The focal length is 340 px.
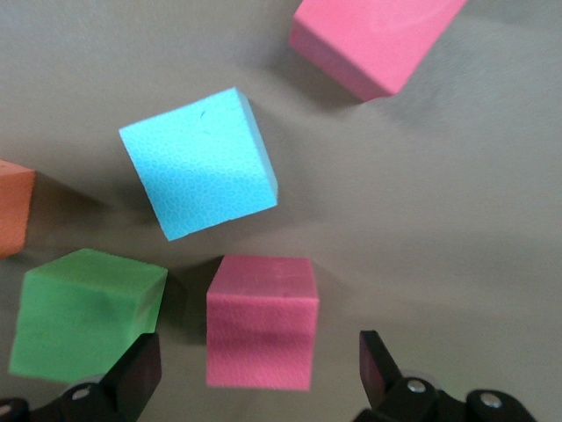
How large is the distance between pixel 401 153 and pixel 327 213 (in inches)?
2.46

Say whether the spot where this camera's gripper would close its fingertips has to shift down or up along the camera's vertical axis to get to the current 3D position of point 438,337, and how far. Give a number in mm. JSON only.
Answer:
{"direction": "down", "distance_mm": 34}

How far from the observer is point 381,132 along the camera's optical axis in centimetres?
21.9

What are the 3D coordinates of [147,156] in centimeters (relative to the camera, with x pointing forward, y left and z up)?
(16.0, 6.4, 2.6)

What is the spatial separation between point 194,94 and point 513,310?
0.893ft

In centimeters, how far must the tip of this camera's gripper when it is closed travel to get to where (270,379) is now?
4.4

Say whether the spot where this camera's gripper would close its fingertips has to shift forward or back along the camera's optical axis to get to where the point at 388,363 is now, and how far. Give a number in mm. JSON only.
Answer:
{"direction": "back", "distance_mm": 43}

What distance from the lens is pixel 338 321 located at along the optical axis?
249 mm

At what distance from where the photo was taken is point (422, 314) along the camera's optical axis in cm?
24.9

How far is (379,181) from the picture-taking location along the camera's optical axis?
0.742 ft

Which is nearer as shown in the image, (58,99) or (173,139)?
(173,139)

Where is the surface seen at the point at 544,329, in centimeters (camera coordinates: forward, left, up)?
(25.4, -19.7, -8.8)

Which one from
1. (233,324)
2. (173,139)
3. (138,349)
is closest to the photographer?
(138,349)

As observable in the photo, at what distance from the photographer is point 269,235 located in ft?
0.765

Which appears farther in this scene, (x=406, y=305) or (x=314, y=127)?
(x=406, y=305)

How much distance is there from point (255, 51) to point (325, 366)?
0.226m

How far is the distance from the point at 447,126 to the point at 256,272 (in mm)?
154

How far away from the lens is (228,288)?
18.6 cm

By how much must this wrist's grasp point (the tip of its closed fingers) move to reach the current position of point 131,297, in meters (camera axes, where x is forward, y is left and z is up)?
(0.021, 0.072, 0.013)

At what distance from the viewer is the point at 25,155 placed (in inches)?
8.58

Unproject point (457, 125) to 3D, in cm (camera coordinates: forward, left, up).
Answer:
(21.8, -11.3, 5.6)

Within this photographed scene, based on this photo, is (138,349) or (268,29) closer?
(138,349)

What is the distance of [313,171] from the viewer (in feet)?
0.734

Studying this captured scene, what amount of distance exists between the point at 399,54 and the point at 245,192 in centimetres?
9.5

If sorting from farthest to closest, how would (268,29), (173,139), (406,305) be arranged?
1. (406,305)
2. (268,29)
3. (173,139)

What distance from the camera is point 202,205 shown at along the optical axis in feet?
0.541

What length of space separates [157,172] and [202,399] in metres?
0.190
